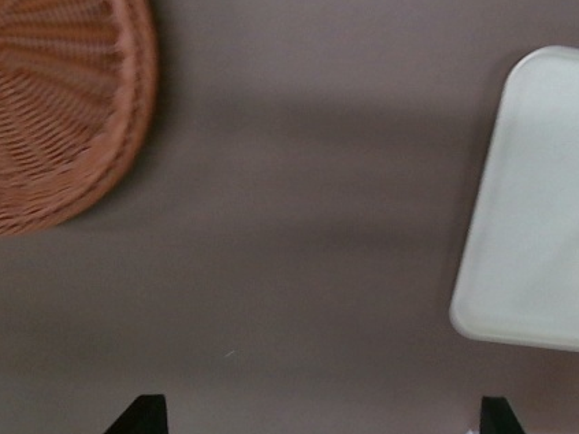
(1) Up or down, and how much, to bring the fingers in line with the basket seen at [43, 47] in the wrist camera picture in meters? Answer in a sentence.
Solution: In the gripper's frame, the basket's up/down displacement from the approach line is 0.150 m up.
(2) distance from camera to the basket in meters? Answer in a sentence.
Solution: The picture puts the basket at a depth of 0.398 m.
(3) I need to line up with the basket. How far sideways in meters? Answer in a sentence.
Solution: The lateral offset of the basket from the gripper fingertips is 0.231 m to the left.
